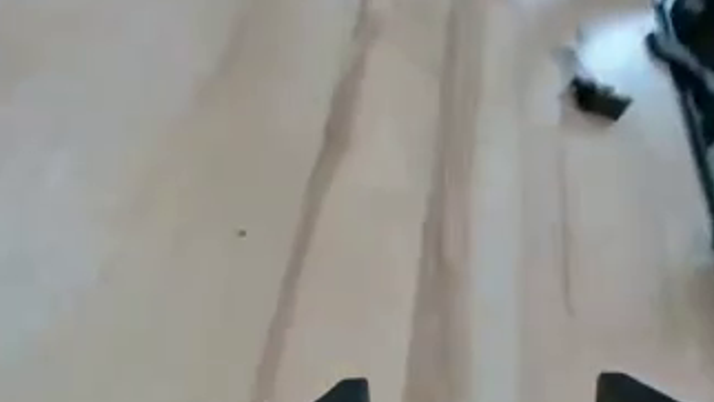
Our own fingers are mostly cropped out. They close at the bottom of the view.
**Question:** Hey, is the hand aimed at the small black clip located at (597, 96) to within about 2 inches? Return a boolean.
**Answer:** False

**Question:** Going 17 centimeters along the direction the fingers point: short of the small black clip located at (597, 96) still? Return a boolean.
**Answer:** True

